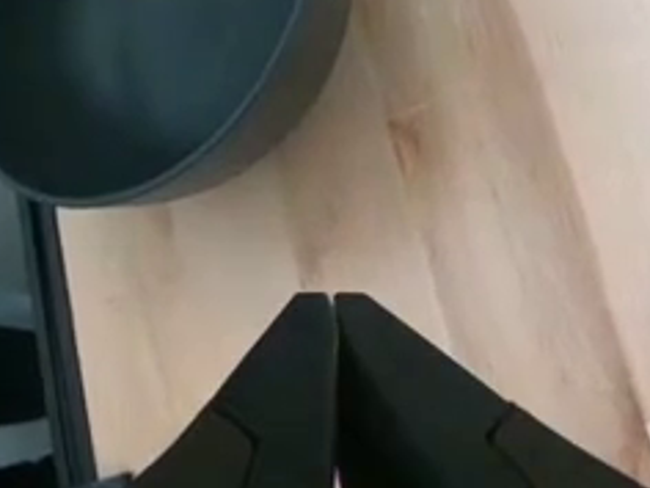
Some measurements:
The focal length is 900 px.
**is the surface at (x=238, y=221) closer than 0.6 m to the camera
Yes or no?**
Yes.

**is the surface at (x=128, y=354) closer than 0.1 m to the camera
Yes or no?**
No.

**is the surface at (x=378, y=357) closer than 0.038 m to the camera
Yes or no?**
No.

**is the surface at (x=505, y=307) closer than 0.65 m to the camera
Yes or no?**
Yes.

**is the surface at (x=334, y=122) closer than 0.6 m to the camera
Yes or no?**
Yes.

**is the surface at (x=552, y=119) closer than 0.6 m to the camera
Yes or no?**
Yes.

